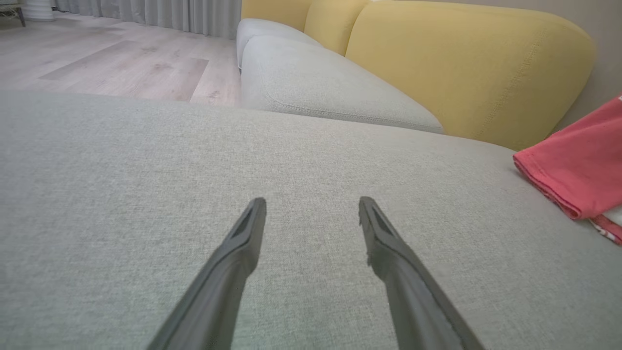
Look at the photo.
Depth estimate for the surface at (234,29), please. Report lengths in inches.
About 119.9 inches.
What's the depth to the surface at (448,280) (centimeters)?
That's 16.7 centimeters.
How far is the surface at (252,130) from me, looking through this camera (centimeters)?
28.2 centimeters or so.
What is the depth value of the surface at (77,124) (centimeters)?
About 22.3 centimeters.
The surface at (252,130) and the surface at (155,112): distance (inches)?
Straight line: 4.7 inches.
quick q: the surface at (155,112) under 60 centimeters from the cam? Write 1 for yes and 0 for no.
1
